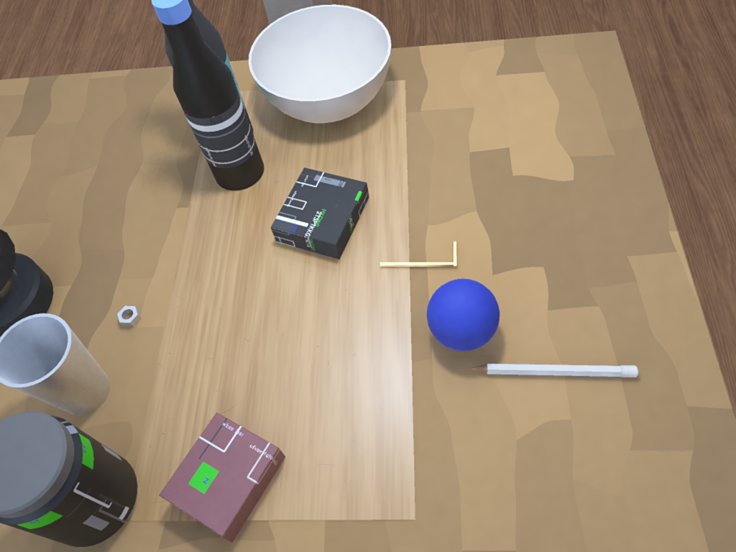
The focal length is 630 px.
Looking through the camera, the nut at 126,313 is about 66.0 centimetres away.
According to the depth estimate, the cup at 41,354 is 58.8 centimetres from the camera.
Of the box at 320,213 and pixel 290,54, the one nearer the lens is the box at 320,213.
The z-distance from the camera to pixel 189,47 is 58.7 centimetres.
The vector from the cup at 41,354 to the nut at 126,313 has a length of 9.5 centimetres.
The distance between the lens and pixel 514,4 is 220.9 centimetres.
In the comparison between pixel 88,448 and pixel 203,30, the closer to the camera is pixel 88,448.
